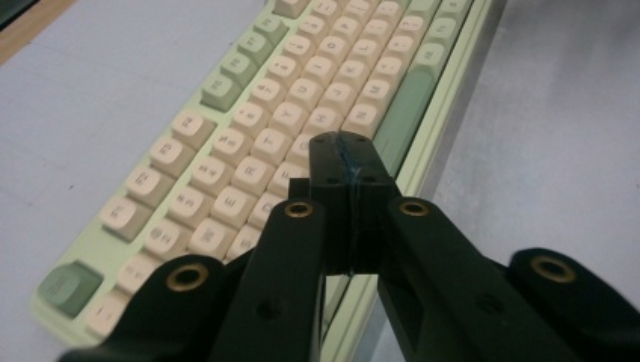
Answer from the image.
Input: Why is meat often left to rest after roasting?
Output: Resting lets the juices redistribute so the meat stays moist when it is cut.
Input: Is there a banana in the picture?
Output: No, there isn't.
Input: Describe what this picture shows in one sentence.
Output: A black robotic gripper is positioned over a green and cream keyboard lying on a pale surface.
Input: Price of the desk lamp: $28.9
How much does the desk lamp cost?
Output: The desk lamp costs $28.9.
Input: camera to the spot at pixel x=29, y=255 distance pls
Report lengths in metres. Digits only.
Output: 0.196
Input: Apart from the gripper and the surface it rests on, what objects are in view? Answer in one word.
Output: Keyboard
